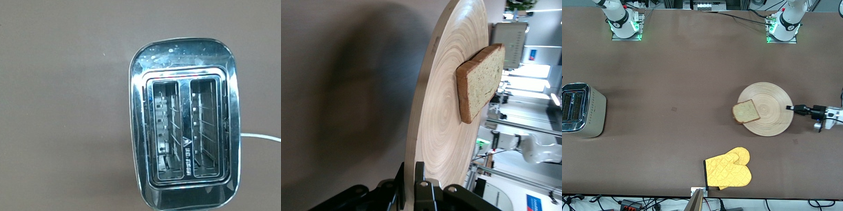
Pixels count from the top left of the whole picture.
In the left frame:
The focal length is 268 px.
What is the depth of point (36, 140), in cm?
56.1
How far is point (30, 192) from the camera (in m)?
0.573
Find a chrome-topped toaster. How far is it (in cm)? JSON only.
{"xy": [185, 124], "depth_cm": 37.5}
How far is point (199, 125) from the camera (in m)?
0.468
